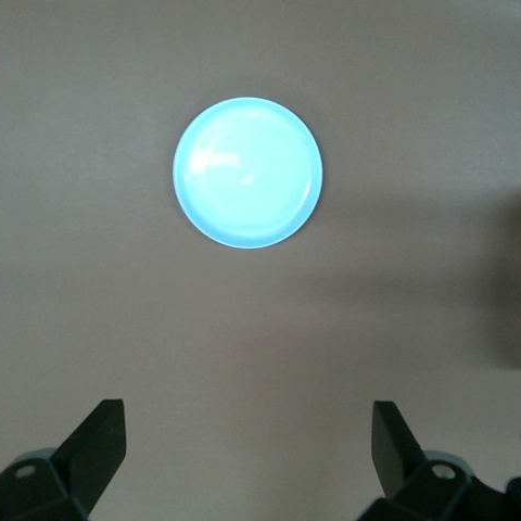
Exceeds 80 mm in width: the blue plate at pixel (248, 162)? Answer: Yes.
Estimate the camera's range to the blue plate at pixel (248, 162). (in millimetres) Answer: 536 mm.
